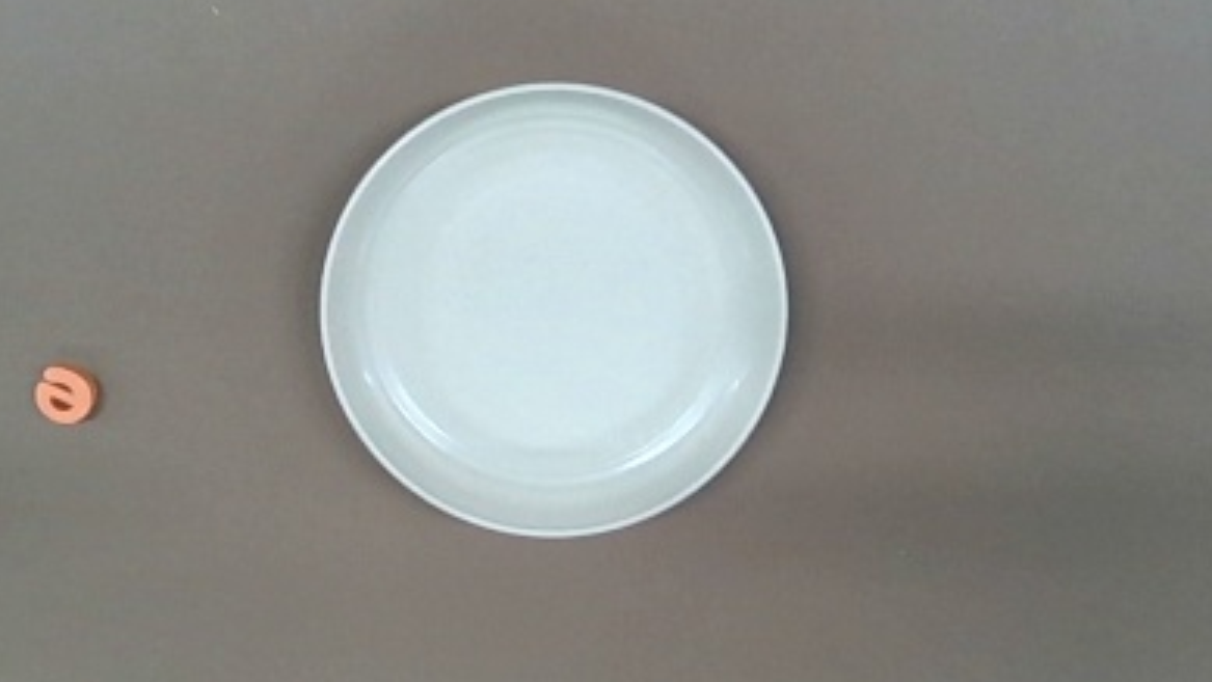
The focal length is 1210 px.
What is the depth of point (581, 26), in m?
0.51
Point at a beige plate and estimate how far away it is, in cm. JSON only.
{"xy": [549, 306], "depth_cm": 53.4}
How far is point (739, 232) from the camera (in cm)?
51.5
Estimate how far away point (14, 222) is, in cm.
52.7
